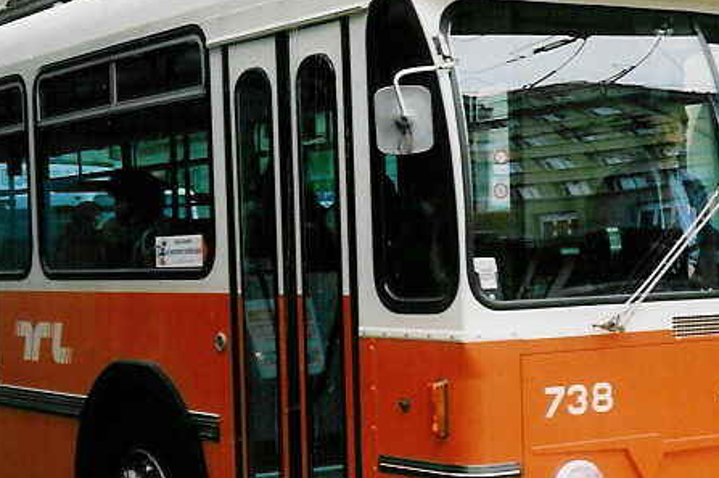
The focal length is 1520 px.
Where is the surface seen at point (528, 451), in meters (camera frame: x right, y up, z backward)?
(0.57, -0.72, -5.14)

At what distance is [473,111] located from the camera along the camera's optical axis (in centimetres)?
516

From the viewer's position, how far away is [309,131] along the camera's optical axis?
5.84 m

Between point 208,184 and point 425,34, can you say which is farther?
point 208,184

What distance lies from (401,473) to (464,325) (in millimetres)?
637

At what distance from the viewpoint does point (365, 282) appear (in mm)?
5502

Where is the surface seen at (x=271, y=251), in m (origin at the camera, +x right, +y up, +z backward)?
(-0.35, -0.05, -6.08)

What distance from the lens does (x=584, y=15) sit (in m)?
5.48

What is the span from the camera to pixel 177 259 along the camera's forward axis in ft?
22.0

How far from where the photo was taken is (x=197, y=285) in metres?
6.55

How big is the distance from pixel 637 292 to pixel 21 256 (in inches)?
152

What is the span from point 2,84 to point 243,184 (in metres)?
2.51

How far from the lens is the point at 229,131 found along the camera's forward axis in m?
6.32

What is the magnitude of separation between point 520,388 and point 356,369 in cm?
71

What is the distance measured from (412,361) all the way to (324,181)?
0.86 m

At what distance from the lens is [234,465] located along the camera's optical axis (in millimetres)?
6303

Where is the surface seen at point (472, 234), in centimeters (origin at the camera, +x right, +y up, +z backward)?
(38, 2, -509)

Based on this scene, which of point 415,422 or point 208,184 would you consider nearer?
point 415,422

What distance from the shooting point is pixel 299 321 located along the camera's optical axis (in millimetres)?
5897

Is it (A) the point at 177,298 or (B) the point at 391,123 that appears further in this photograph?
(A) the point at 177,298

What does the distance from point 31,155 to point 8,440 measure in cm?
160
